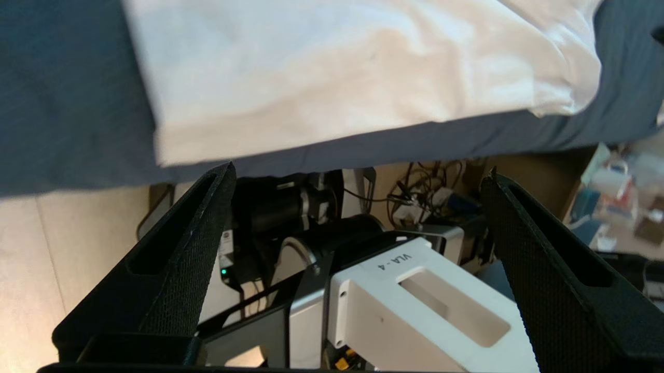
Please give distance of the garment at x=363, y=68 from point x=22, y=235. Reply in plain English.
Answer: About 31.2 in.
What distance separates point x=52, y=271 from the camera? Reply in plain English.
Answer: The camera is 29.2 in from point x=52, y=271.
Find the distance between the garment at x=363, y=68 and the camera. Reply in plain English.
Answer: I'd estimate 11.1 in.
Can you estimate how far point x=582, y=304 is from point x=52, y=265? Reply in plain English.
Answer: I get 37.4 in.
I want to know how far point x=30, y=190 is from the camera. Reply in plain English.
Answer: Roughly 9.0 in.
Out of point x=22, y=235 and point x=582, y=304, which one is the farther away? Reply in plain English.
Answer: It would be point x=22, y=235.
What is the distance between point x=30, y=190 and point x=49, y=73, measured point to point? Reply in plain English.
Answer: About 3.4 in.
